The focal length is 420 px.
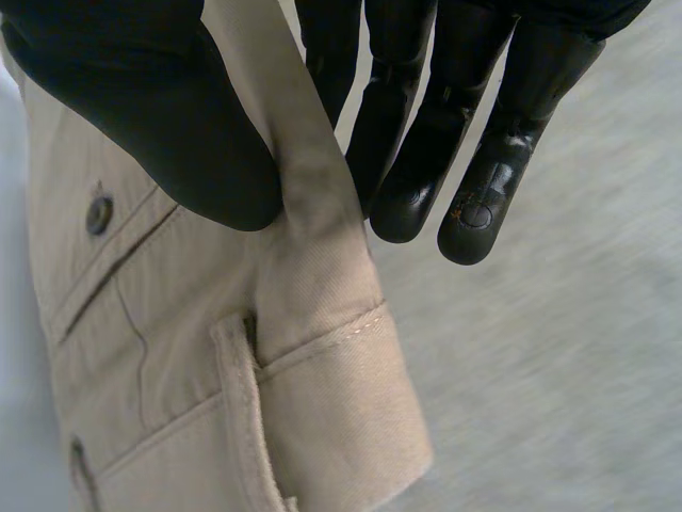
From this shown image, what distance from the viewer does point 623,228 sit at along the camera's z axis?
35.4 cm

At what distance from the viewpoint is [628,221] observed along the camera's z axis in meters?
0.353

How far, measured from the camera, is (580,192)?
0.367 metres

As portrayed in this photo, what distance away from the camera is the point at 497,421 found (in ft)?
1.250

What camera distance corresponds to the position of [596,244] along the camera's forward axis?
360 mm

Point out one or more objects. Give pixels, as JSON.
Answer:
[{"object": "small dark button", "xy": [99, 213]}, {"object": "shorts", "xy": [193, 321]}]

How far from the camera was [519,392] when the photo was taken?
1.234 ft
